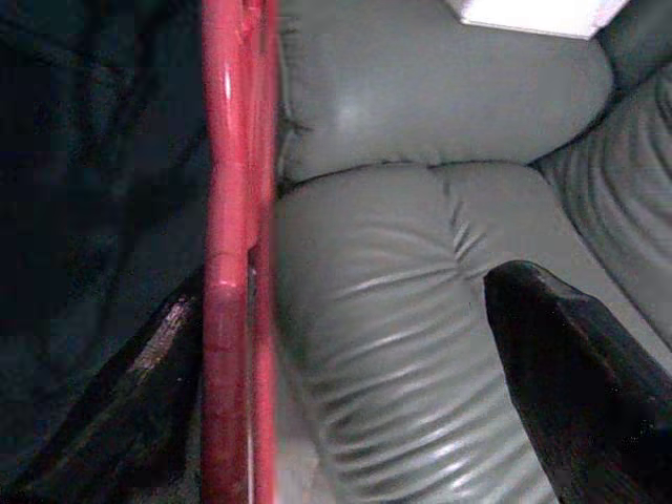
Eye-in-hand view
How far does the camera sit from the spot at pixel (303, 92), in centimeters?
43.5
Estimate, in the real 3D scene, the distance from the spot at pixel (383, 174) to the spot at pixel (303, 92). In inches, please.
5.4
